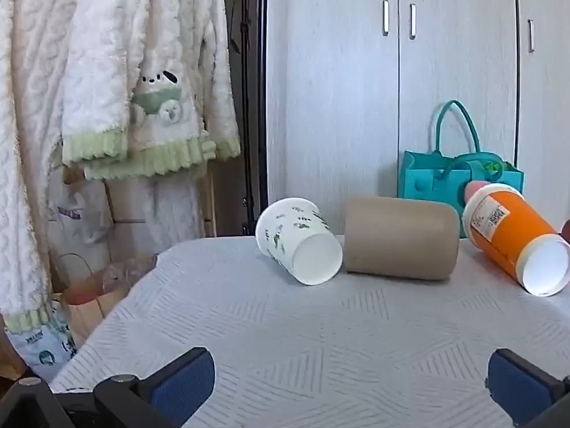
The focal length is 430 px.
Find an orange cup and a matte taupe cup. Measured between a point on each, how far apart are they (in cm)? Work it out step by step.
Orange cup: at (502, 225), depth ≈ 40.5 cm
Matte taupe cup: at (400, 238), depth ≈ 38.0 cm
Offset across the image ≈ 10.7 cm
Depth offset = 40.5 - 38.0 = 2.5 cm
Straight-line distance = √(offset across the image² + depth offset²) = √(10.7² + 2.5²) = 11.0 cm
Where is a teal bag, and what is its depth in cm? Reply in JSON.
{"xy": [438, 178], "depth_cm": 91.3}
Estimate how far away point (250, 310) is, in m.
0.336
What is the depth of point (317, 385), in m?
0.245
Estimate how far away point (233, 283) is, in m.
0.384
